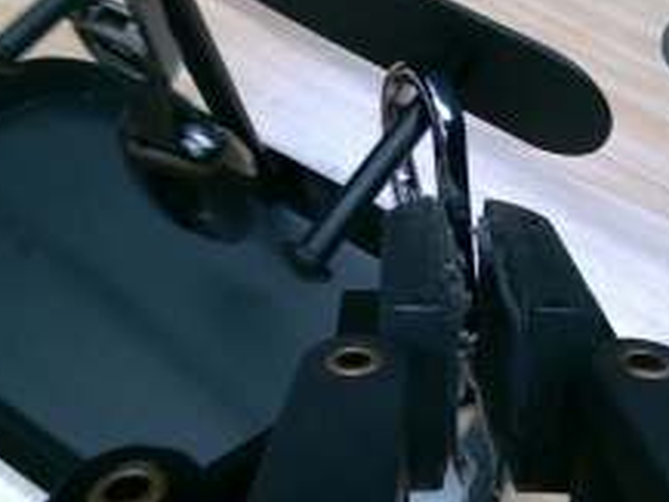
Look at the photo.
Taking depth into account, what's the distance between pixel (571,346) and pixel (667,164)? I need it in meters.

0.257

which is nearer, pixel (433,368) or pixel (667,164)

pixel (433,368)

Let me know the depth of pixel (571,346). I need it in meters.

0.077

